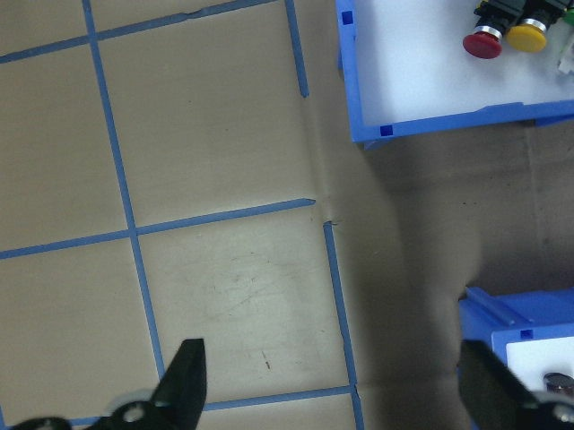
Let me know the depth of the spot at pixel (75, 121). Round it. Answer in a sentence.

Seen from the camera, the spot at pixel (75, 121) lies at a depth of 51 cm.

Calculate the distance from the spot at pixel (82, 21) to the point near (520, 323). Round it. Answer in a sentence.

The Euclidean distance from the spot at pixel (82, 21) to the point near (520, 323) measures 58 cm.

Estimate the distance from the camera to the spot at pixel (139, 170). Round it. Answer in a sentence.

From where the picture was taken, the spot at pixel (139, 170) is about 51 cm away.

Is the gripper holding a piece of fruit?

No, the gripper is not holding a piece of fruit.

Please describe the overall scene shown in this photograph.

The photograph looks down on a light brown surface marked with blue lines that form a grid. Blue-edged containers with white interiors stand on the right side, and the upper one holds small objects with coloured caps. Dark gripper parts are visible along the bottom edge.

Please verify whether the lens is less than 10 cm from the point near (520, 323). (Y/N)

N

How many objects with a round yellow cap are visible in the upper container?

One object.

